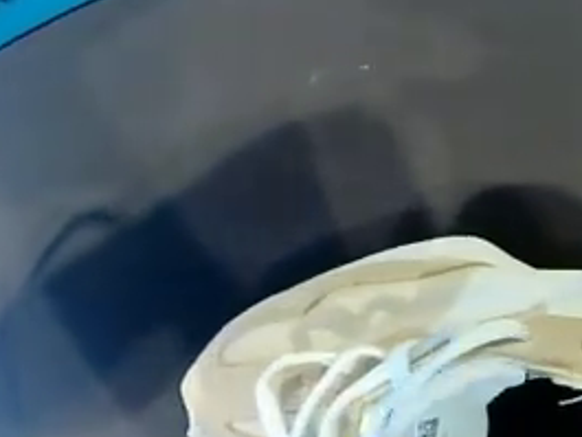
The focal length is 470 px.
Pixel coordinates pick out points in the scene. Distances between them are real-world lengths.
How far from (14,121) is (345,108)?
0.909ft

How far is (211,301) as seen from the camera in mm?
242

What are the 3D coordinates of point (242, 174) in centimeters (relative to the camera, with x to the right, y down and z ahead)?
(-2.5, -2.3, 24.0)

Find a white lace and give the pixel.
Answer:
(396, 431)

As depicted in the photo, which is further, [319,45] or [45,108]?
[45,108]

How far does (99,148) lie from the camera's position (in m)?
0.282

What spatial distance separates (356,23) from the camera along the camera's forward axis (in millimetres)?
224

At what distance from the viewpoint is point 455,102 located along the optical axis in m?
0.203

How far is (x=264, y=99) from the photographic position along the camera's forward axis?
239 millimetres

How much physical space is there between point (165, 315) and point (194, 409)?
9.6 centimetres

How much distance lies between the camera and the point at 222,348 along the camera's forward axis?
0.548 feet

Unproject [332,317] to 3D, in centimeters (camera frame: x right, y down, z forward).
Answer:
(1.4, 3.5, 16.2)

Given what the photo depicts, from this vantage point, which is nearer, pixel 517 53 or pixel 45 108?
pixel 517 53

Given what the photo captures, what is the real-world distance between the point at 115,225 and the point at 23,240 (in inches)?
4.07

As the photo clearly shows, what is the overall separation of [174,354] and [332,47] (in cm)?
18.5

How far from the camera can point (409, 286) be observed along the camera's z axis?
157mm

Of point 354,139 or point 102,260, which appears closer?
point 354,139

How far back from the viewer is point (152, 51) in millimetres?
273
